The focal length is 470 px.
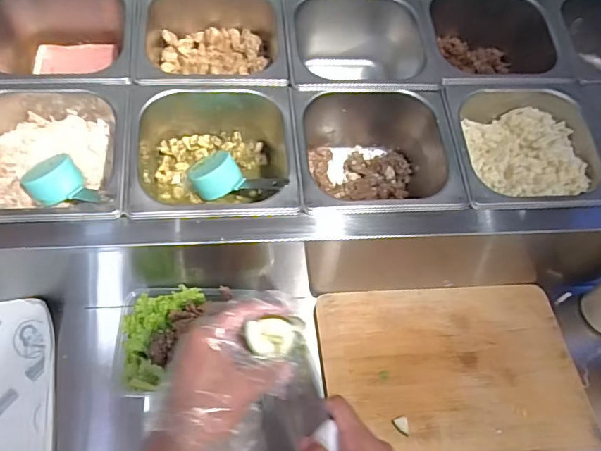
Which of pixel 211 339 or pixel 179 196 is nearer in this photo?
pixel 211 339

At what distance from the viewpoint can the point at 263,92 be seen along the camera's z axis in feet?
1.73

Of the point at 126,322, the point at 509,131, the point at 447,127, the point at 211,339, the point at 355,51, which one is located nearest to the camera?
the point at 211,339

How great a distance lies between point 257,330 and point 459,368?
0.29 m

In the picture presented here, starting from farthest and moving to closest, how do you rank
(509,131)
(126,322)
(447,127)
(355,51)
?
1. (355,51)
2. (509,131)
3. (447,127)
4. (126,322)

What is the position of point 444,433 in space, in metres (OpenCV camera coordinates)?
(0.154, 0.223, 0.504)

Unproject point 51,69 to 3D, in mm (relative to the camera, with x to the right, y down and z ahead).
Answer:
(-321, -201, 593)

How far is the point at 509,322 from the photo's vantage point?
1.929 feet

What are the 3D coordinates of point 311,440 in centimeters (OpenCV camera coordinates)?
(0.8, 16.9, 36.1)

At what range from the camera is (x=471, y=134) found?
0.60 meters

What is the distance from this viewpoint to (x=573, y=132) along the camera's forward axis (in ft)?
1.92

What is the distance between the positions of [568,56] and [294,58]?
36.1cm

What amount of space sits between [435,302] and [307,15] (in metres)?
0.40

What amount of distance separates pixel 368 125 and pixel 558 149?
224 mm

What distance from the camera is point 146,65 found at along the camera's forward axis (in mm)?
533

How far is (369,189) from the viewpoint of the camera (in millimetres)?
590

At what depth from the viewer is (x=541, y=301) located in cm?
61.4

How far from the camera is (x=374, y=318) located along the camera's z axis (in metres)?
0.57

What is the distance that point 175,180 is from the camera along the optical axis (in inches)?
21.89

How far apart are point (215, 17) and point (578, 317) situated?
617 millimetres

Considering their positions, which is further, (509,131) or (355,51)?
(355,51)

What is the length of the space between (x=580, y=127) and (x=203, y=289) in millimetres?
473

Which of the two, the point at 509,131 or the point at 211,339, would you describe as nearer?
the point at 211,339
